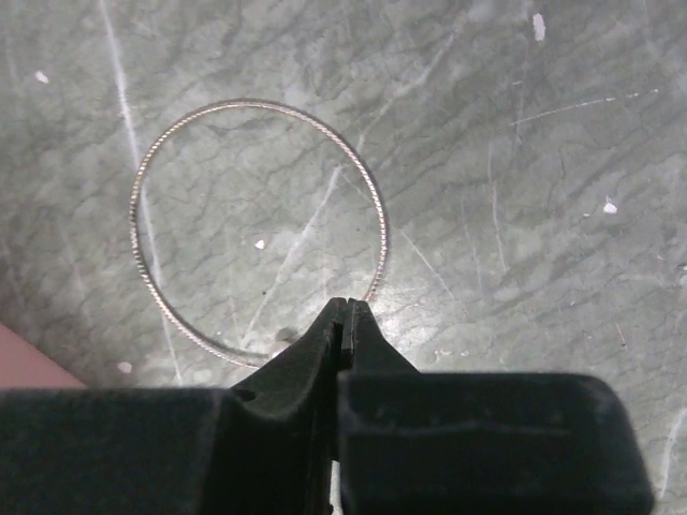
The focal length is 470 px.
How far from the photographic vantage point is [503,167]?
16.5 centimetres

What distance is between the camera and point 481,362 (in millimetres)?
192

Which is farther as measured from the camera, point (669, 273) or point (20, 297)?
point (20, 297)

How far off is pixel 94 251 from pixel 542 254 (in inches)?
7.44

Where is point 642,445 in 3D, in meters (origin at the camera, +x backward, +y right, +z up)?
(-0.189, 0.126, -0.080)

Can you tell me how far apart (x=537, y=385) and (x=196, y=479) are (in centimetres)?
2.5

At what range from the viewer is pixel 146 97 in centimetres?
18.3

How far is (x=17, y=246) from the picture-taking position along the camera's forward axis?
21.8 centimetres

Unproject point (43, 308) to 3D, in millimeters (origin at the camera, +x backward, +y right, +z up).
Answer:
(-227, -142, -24)

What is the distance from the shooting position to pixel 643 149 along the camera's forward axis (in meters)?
0.154

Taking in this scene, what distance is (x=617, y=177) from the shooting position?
159 millimetres

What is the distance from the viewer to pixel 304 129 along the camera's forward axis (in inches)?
6.90

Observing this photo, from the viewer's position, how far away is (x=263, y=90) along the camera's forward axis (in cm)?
17.4

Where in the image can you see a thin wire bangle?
(257,232)

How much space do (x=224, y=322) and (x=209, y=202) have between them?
5.4 centimetres

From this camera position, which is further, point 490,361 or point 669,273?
point 490,361

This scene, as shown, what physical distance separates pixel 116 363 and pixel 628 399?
0.756 ft

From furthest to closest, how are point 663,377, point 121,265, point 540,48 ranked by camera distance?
point 121,265, point 663,377, point 540,48
